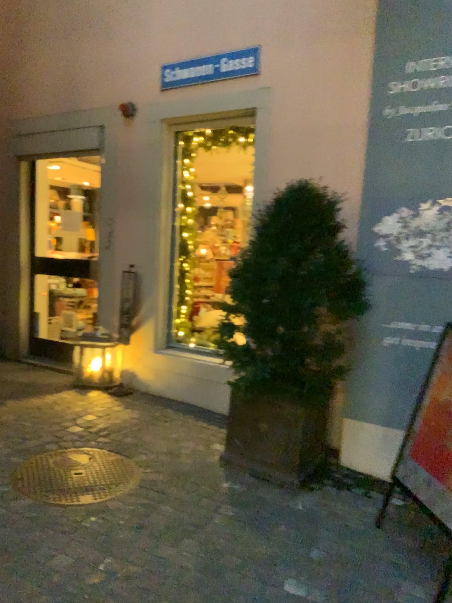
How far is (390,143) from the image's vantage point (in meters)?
3.26

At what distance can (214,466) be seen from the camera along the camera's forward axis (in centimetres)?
313

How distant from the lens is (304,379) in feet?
9.22

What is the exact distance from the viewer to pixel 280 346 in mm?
2773

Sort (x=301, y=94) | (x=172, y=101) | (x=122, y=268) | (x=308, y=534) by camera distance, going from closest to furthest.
(x=308, y=534) < (x=301, y=94) < (x=172, y=101) < (x=122, y=268)

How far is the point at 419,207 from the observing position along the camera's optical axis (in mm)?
3150

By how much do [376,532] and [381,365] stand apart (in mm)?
1057

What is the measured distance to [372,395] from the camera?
3.30 meters

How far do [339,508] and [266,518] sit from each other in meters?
0.47

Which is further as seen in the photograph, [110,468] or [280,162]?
[280,162]

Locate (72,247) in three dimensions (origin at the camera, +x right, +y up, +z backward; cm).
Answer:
(-144, 45, -477)

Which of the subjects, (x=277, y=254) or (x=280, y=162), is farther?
(x=280, y=162)

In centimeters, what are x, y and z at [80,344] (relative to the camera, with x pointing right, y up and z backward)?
(-137, -46, -474)

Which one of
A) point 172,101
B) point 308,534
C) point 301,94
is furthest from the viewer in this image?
point 172,101

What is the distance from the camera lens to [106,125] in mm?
4637

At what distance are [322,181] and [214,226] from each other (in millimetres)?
1153

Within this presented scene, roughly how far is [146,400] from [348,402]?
1.84 m

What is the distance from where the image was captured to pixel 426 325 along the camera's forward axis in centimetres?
313

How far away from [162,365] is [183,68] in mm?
2560

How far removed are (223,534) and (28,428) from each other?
1.68 m

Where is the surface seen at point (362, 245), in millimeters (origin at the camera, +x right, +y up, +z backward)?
(912, 331, -3338)

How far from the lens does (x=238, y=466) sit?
3145mm

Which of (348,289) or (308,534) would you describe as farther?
(348,289)
